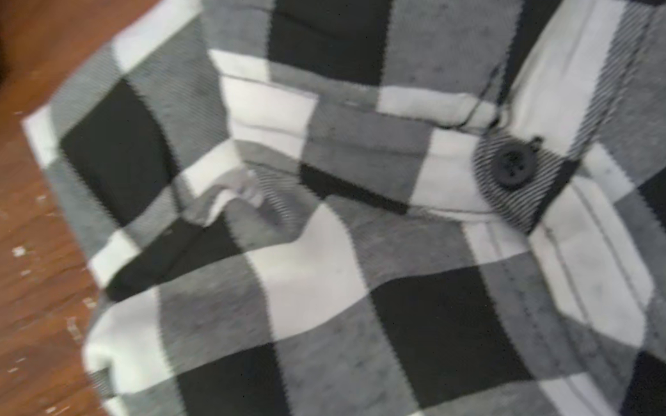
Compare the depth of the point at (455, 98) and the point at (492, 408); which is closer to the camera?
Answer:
the point at (492, 408)
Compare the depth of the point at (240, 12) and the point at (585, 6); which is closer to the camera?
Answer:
the point at (585, 6)
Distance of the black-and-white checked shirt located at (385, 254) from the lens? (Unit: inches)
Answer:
around 6.1 inches
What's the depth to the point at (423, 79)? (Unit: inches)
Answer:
around 6.0 inches
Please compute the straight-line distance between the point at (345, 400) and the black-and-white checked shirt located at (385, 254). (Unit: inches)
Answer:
around 1.9 inches
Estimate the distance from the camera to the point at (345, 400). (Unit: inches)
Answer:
around 5.6 inches
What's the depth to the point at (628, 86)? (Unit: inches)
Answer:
around 5.4 inches
